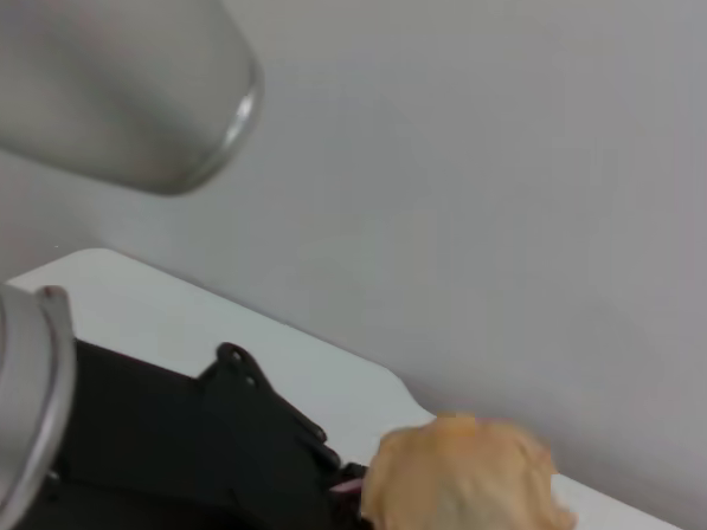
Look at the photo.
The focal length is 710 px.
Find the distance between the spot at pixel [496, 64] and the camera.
39.2 cm
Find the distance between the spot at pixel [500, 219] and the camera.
43.5 cm
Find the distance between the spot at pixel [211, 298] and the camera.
63.8 cm
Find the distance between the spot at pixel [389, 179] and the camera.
47.1 cm
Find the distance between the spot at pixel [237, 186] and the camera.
56.0 cm
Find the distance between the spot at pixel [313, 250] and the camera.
54.5 cm
